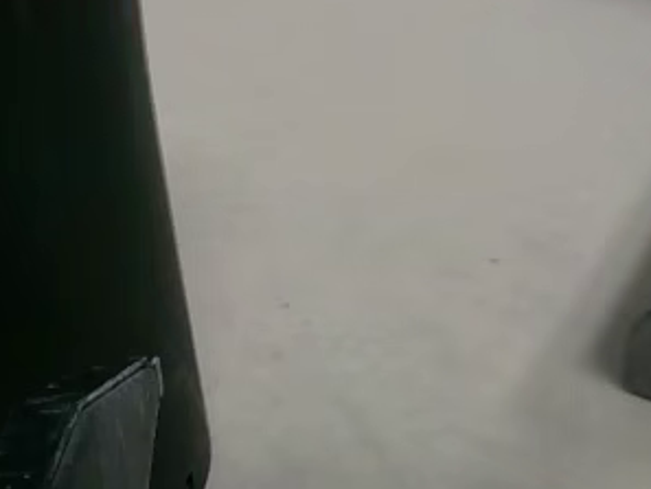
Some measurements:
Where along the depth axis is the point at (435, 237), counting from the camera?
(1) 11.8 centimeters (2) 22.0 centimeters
(2) 22.0 centimeters
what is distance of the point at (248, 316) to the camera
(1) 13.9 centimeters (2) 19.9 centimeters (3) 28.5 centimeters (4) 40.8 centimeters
(2) 19.9 centimeters
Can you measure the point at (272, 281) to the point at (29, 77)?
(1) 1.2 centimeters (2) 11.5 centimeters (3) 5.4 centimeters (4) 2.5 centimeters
(2) 11.5 centimeters
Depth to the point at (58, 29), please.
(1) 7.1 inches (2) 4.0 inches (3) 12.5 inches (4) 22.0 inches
(2) 4.0 inches
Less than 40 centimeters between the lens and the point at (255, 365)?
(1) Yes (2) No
(1) Yes
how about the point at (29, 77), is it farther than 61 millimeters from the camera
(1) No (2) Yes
(2) Yes
